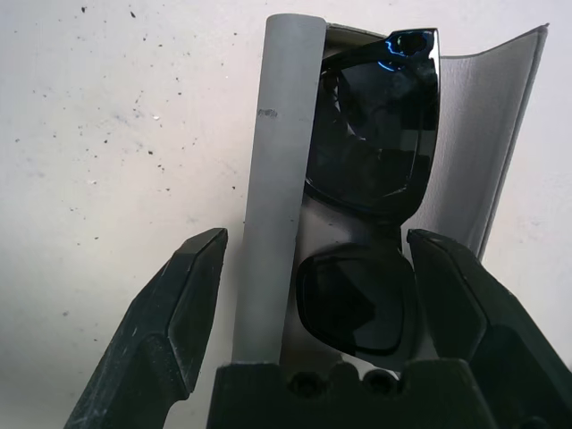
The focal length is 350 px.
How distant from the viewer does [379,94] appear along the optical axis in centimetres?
12.3

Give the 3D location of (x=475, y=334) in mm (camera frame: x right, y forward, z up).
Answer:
(44, 79, -28)

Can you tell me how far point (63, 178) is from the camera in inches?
6.01

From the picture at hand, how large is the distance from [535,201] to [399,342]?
94mm

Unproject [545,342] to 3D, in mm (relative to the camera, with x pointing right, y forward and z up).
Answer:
(53, 70, -26)

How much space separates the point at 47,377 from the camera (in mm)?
178

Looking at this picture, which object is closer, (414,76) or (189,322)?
(189,322)

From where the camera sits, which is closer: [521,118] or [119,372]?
[119,372]

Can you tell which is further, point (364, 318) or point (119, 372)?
point (364, 318)

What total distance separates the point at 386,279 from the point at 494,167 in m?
0.06

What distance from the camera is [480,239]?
116mm

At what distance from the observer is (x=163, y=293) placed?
84 millimetres

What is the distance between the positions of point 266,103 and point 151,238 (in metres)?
0.08

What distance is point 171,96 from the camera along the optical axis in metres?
0.15

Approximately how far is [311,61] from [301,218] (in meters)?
0.07

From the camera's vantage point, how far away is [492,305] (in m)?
0.08

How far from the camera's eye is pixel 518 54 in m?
0.11
